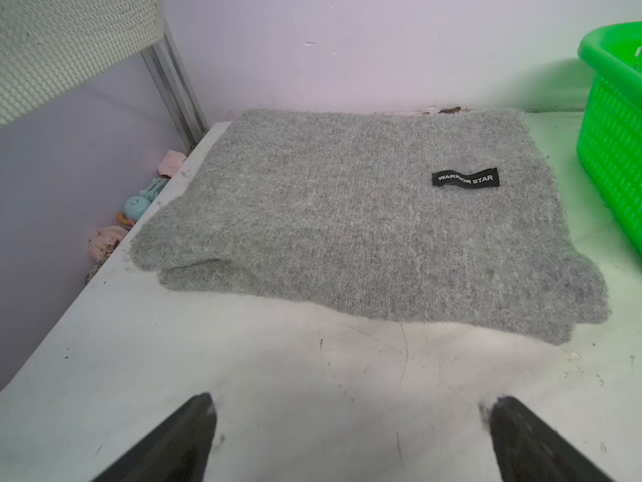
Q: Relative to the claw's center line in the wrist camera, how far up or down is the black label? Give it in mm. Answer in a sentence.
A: The TCP, moving up or down in the tool frame to center on the black label, needs to go 34 mm up.
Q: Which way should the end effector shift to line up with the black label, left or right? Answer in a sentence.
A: In this image, the black label sits on the gripper's right.
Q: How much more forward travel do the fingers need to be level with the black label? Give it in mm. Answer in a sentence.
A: Along the gripper's pointing direction, the black label lies ahead of the fingertips by 154 mm.
